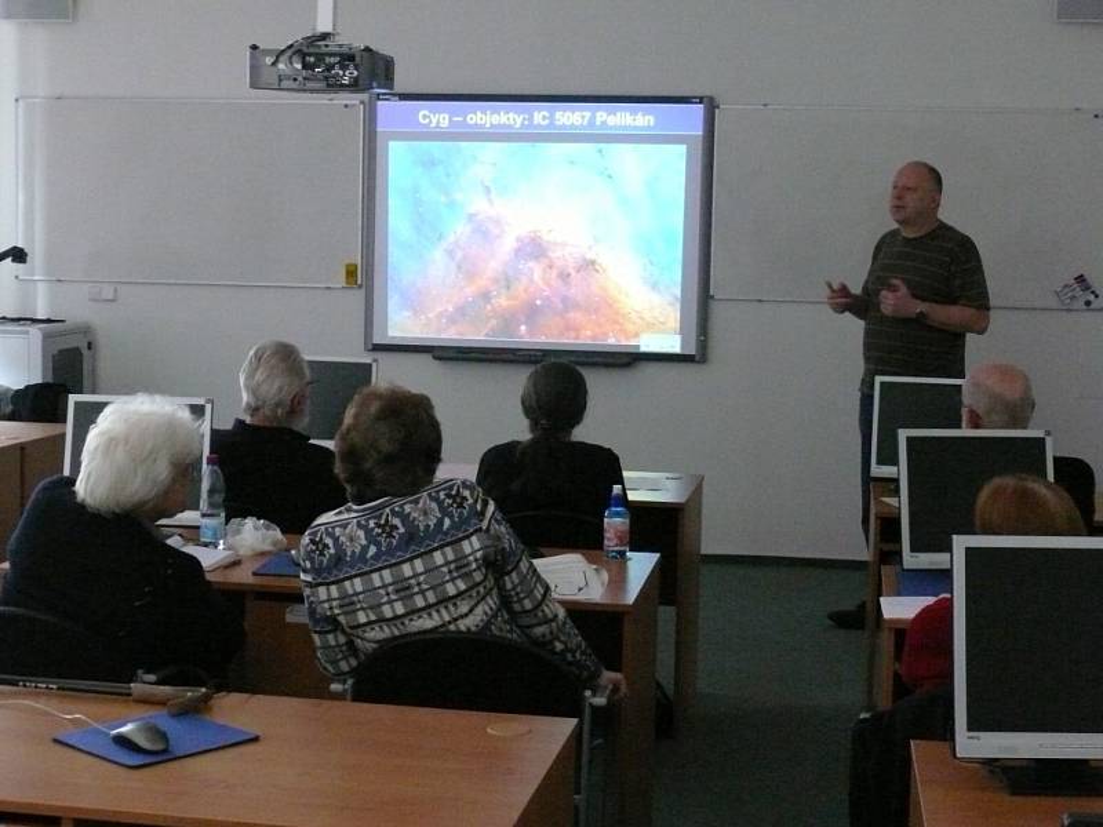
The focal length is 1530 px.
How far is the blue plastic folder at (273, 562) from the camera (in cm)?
391.6
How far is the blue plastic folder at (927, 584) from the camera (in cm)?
396.7
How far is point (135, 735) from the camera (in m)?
2.424
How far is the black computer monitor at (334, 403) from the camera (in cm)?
546.1
